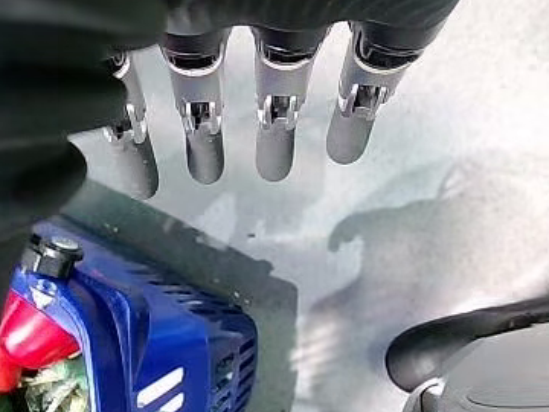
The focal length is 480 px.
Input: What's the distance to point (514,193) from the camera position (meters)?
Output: Looks like 0.515 meters.
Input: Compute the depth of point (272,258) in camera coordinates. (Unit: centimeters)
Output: It's 56.6 centimeters away.
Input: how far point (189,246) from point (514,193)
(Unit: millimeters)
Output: 356 millimeters
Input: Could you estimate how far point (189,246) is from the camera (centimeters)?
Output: 59.4 centimeters.
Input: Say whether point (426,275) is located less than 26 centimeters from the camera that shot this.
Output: no
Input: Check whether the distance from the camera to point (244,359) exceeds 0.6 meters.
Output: no
